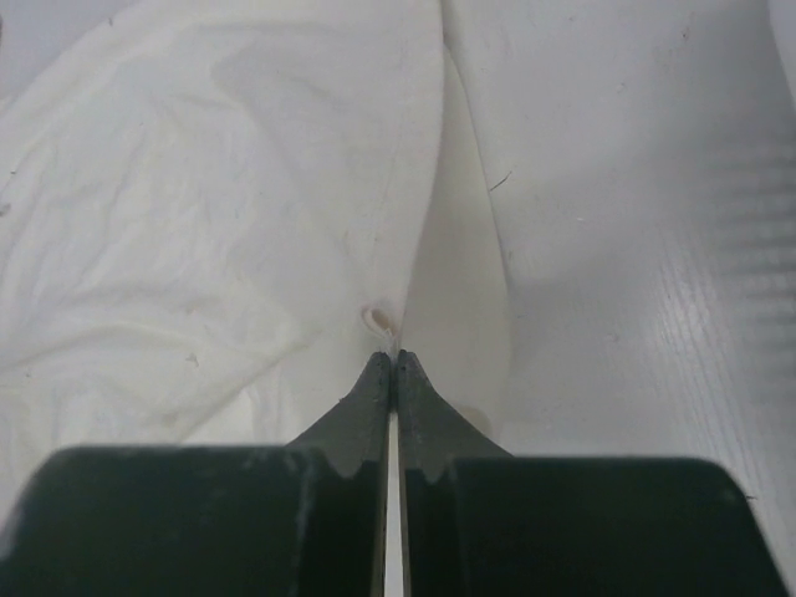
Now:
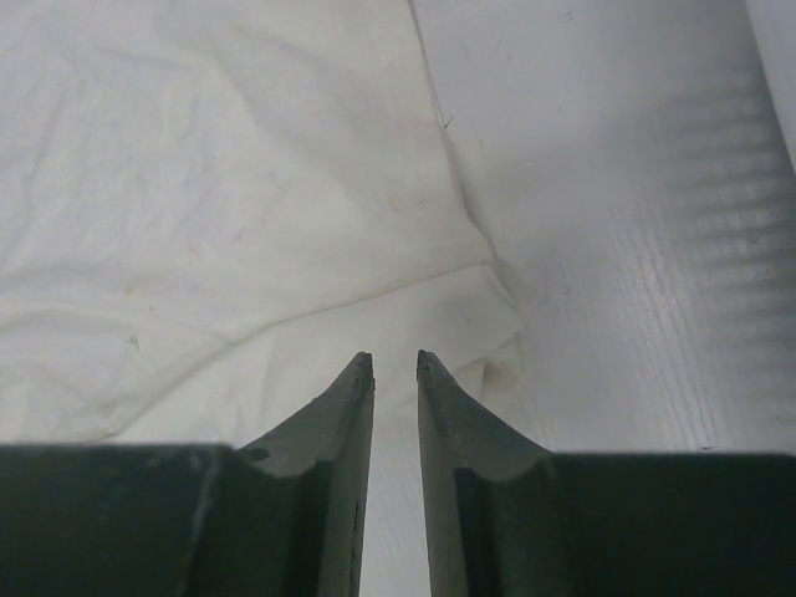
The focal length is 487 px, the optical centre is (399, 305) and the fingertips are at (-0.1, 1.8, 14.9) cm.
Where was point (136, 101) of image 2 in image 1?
[206, 140]
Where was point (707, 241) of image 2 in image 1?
[744, 275]
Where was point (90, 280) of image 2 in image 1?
[156, 300]
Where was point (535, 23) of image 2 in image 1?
[591, 91]
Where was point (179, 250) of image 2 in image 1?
[236, 276]
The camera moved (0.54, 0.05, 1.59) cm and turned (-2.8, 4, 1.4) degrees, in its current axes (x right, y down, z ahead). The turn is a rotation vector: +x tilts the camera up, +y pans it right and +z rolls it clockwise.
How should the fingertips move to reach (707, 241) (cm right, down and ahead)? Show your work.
In image 1: (744, 275)
Lens distortion: small
Without the rotation = (744, 275) rotated by (2.8, -4, -1.4) degrees = (696, 245)
Shift in x = 696 − 707 = -11 px
Pixels from centre = 696 − 399 = 297 px
Depth = (focal length × move right − pixels from centre × move ahead) ÷ shift = (487 × 0.54 − 297 × 1.59) ÷ (-11) = (262.98 − 472.23) ÷ (-11) = -209.25 ÷ (-11) = 19.0 cm
Right of the camera ≈ 12.2 cm
Down from the camera ≈ -2.5 cm
Offset = (right, down, depth) − fingertips = (12.2, -2.5, 19.0) − (-0.1, 1.8, 14.9) = (12.3, -4.3, 4.1) cm
Between the fingers? no
